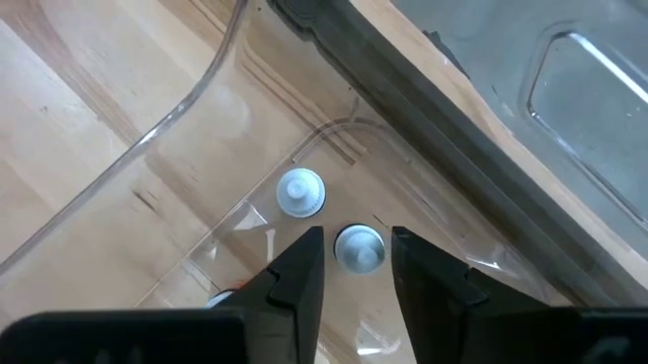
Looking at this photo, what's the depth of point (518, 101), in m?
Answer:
approx. 0.156m
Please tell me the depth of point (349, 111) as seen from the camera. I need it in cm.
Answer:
approx. 15.4cm
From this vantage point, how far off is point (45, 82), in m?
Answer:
approx. 0.151m
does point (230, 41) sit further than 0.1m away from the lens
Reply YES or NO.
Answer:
YES
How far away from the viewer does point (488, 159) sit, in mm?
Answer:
approx. 135mm
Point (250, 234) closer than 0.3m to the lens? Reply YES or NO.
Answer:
YES
